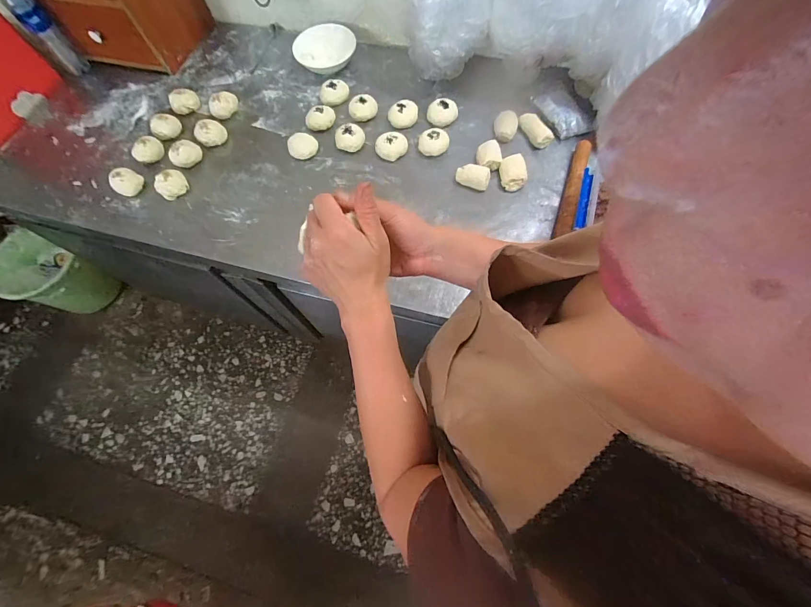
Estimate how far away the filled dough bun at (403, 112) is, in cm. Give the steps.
Edge pixels: (387, 114), (418, 114)
Actual size ≈ 7.8 cm
Size in the image = 418 - 387 = 31 px
Focal length ≈ 360 px
Distance from the camera = focal length · actual size / size in the image = 360 · 7.8 / 31 = 90.6 cm
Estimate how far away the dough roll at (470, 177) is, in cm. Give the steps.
Edge pixels: (455, 172), (489, 181)
Actual size ≈ 8.1 cm
Size in the image = √((489 - 455)² + (181 - 172)²) = 35 px
Distance from the camera = focal length · actual size / size in the image = 360 · 8.1 / 35 = 83.3 cm
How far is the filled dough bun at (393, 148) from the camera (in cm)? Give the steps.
Edge pixels: (374, 146), (408, 146)
Actual size ≈ 8.2 cm
Size in the image = 408 - 374 = 34 px
Distance from the camera = focal length · actual size / size in the image = 360 · 8.2 / 34 = 86.8 cm
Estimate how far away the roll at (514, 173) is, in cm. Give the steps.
Edge pixels: (512, 154), (512, 192)
Actual size ≈ 8.6 cm
Size in the image = 192 - 154 = 38 px
Distance from the camera = focal length · actual size / size in the image = 360 · 8.6 / 38 = 81.5 cm
